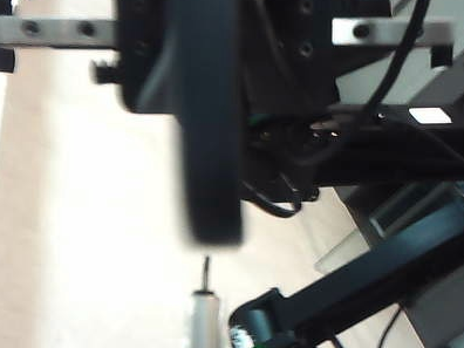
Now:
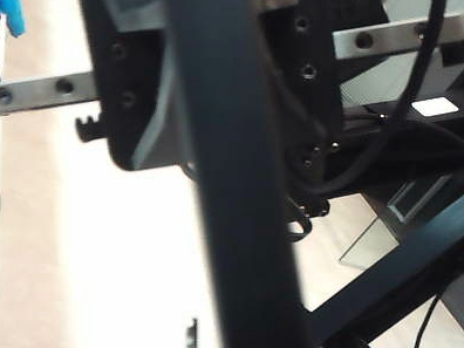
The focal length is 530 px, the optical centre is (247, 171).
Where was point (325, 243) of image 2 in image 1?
[303, 246]
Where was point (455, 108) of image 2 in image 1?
[448, 119]
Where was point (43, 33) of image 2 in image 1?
[53, 0]
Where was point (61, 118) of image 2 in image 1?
[59, 88]
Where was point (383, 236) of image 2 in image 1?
[359, 246]
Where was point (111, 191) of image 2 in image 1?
[100, 167]
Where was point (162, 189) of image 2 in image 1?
[150, 171]
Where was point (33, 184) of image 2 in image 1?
[23, 149]
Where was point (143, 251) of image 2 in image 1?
[123, 230]
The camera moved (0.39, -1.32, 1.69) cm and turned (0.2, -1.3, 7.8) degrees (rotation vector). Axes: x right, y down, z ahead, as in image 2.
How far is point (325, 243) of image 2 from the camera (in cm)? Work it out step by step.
Same point in image 1: (303, 246)
Lens distortion: small
With the camera's turn undone = (303, 246) rotated by (-0.2, 1.3, -7.8) degrees = (325, 239)
Parallax in y = 239 − 243 = -4 px, too small to triangulate
Depth by eye ≈ 290.6 cm
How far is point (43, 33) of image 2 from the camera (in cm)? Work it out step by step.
Same point in image 1: (53, 0)
Lens distortion: small
With the camera's turn undone = (53, 0) rotated by (-0.2, 1.3, -7.8) degrees = (46, 30)
Parallax in x = 46 − 43 = 3 px, too small to triangulate
Depth by eye ≈ 275.5 cm
